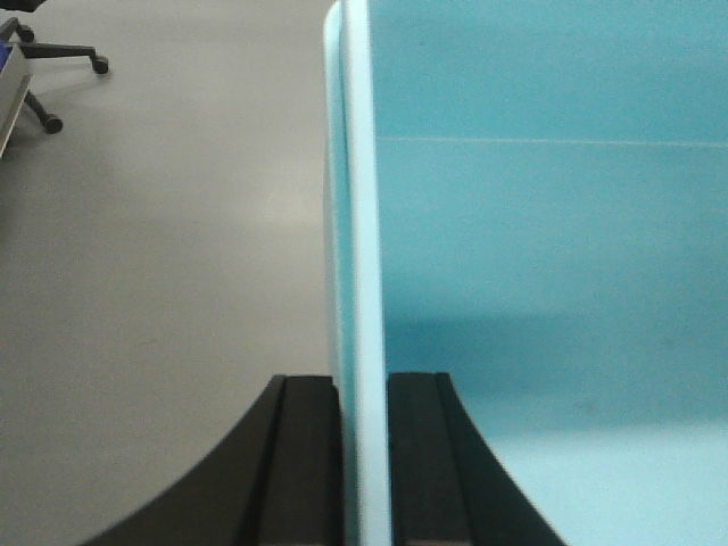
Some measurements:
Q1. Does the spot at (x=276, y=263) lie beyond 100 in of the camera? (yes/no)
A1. no

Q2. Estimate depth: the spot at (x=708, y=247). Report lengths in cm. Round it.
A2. 24 cm

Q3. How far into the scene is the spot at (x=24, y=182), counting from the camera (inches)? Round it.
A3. 63 in

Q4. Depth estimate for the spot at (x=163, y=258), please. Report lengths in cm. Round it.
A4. 150 cm

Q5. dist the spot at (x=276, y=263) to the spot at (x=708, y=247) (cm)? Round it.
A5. 130 cm

